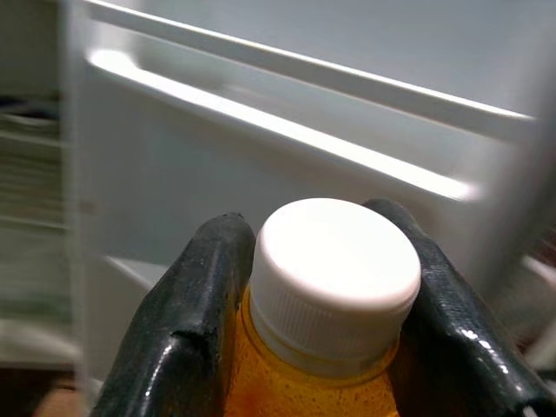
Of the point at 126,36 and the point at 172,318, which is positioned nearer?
the point at 172,318

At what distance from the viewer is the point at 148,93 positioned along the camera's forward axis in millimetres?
304

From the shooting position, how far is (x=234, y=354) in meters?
0.07

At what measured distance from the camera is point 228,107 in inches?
10.79

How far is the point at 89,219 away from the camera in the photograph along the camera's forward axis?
385mm

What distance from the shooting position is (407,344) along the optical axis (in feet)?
0.21

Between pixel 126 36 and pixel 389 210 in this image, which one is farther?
pixel 126 36

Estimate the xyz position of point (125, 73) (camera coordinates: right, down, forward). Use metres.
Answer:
(-0.135, -0.120, 0.307)

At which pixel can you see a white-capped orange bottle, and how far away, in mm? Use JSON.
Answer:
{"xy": [326, 313], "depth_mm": 55}

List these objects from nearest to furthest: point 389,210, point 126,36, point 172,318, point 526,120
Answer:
1. point 172,318
2. point 389,210
3. point 526,120
4. point 126,36

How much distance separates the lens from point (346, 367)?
61 millimetres

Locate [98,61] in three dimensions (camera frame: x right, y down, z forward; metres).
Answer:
(-0.161, -0.132, 0.311)

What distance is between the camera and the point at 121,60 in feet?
1.02

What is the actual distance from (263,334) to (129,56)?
1.094 feet

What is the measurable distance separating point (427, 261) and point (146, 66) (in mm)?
355

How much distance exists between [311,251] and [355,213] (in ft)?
0.05

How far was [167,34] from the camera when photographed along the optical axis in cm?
27.8

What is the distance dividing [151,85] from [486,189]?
26.5 cm
